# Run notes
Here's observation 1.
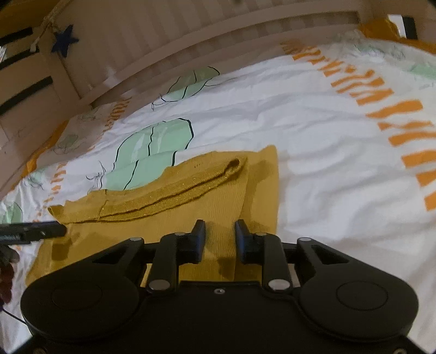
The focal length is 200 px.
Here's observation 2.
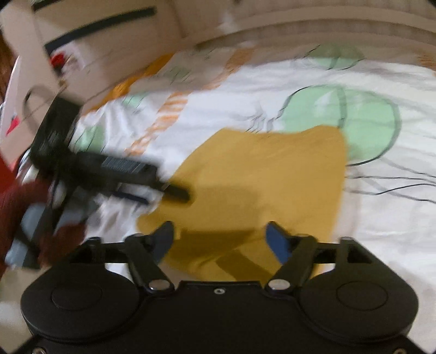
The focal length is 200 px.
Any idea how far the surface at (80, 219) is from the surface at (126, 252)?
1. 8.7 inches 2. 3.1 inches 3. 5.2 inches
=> 3
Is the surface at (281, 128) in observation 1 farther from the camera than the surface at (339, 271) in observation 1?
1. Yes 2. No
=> 1
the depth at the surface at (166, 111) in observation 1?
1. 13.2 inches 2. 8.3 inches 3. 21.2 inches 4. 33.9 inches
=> 3
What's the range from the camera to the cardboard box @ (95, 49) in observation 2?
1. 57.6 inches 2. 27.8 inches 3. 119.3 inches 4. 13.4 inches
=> 2
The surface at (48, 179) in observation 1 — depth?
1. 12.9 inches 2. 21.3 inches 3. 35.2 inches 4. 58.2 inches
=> 2
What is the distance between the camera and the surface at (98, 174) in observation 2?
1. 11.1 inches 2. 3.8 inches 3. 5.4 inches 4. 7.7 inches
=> 3
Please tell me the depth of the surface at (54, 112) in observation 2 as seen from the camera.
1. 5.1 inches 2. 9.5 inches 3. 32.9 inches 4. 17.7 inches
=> 1
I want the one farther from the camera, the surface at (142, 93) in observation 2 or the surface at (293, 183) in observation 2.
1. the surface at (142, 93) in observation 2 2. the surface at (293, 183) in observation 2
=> 1
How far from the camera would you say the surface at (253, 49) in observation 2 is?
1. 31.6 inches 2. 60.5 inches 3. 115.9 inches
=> 1
